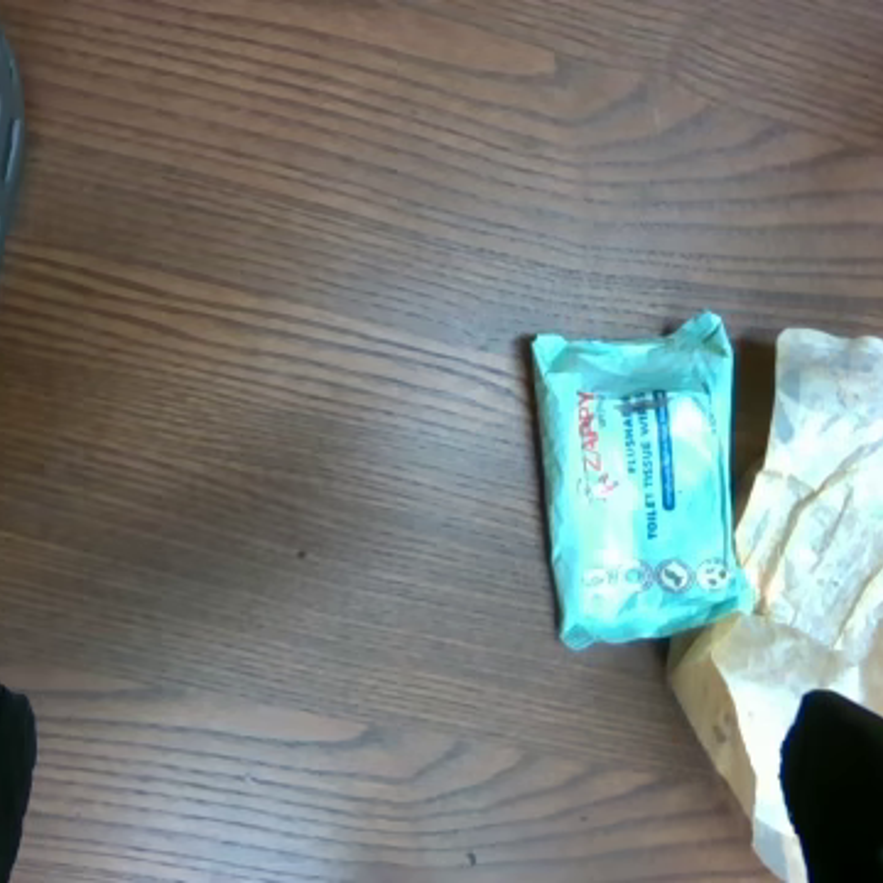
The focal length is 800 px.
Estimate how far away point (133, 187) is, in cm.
30.3
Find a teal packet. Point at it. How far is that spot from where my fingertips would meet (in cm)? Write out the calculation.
Where the fingertips would meet: pixel (394, 726), depth ≈ 9.5 cm
Teal packet: pixel (634, 396), depth ≈ 30.6 cm
Ahead = object depth - fingertip depth = 30.6 - 9.5 = 21.1 cm
Right of the fingertips ≈ 9.0 cm
Down from the fingertips ≈ -5.2 cm
Distance = √(ahead² + right² + down²) = √(21.1² + 9.0² + (-5.2)²) = 23.5 cm
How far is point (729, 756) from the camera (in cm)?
29.5
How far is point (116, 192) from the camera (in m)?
0.30
